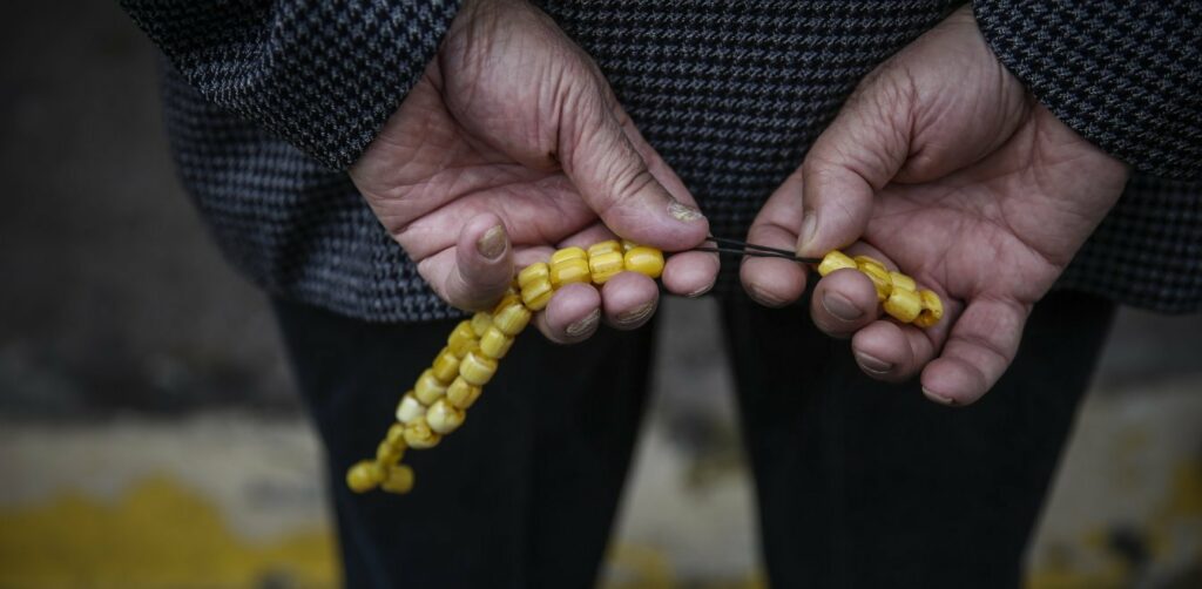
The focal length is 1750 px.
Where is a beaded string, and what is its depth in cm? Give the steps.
Position in the image: (534, 295)
Endpoints: (346, 473), (913, 281)
Size in the image = √((913 − 346)² + (473 − 281)²) = 599 px
Physical size ≈ 19.5 cm
Depth = focal length × physical size ÷ size in the image = 1750 × 19.5 ÷ 599 = 57.0 cm
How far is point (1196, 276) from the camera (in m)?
0.594
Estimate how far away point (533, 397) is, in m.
0.637
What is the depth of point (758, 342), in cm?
65.1
